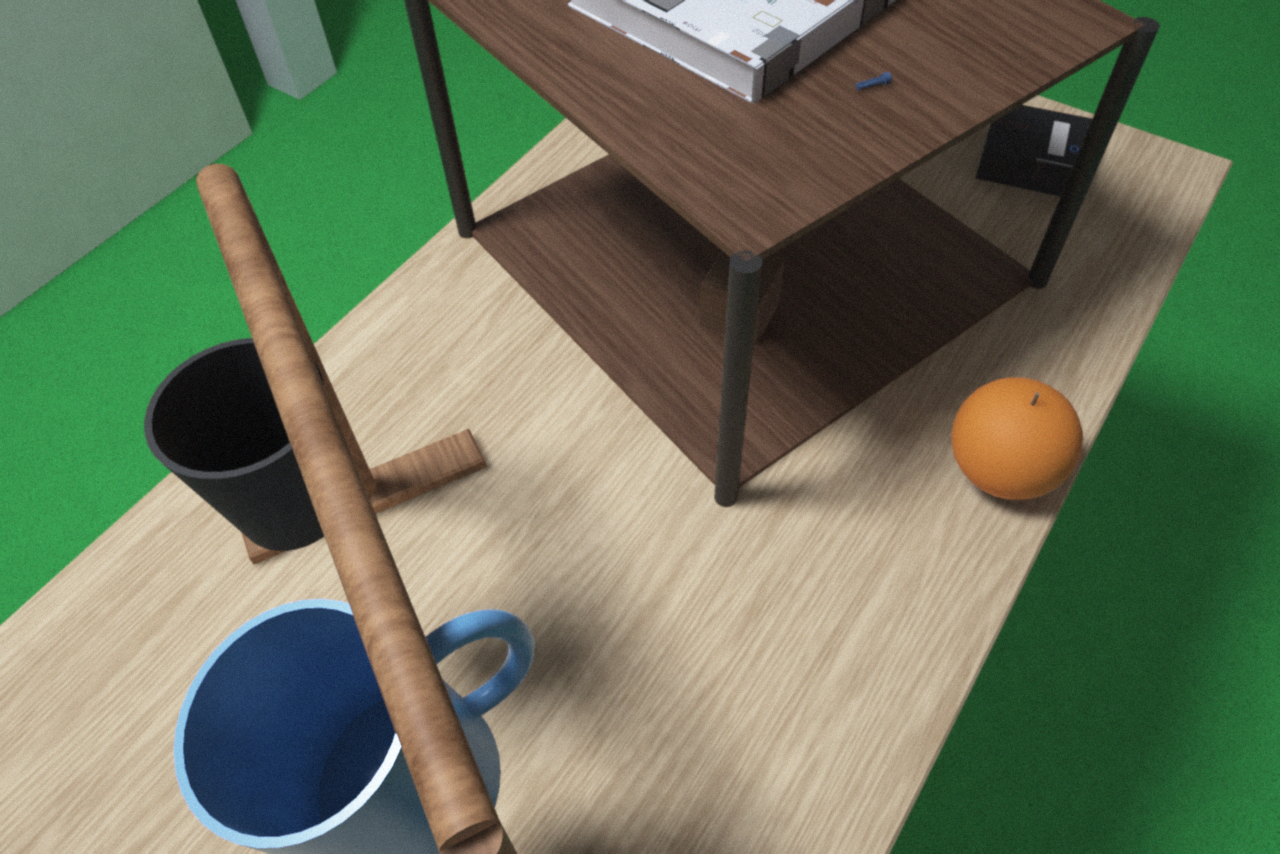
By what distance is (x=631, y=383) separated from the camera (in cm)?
70.6

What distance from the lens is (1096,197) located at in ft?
2.671

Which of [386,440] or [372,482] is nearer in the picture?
[372,482]

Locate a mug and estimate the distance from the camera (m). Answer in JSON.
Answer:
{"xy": [322, 733], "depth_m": 0.403}

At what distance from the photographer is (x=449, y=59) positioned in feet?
6.621

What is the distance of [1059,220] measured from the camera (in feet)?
2.306

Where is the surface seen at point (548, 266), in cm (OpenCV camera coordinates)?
(-7.2, -12.5, 77.6)

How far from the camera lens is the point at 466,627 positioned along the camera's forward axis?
1.110 feet

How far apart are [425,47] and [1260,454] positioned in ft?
4.275

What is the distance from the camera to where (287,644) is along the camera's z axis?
1.153ft

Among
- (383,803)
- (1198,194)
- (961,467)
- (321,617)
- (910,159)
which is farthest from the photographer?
(1198,194)

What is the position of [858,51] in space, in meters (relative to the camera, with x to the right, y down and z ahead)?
(0.127, -0.218, 0.577)

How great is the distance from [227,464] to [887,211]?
560mm

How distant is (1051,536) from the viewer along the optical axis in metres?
1.343

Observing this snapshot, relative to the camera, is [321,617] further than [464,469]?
No

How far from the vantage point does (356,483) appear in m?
0.340

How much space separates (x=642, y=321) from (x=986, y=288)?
262mm

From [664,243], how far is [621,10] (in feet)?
0.751

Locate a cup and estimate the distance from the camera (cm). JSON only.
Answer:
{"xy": [230, 433], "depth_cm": 44.0}
